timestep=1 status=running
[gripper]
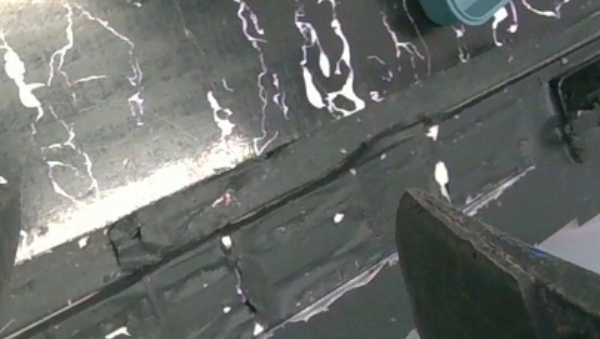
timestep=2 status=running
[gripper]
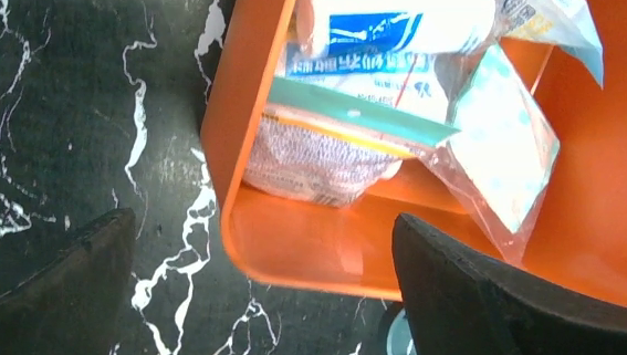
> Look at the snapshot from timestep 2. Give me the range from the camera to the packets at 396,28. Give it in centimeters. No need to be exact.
20
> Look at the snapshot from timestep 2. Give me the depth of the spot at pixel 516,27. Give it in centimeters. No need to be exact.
23
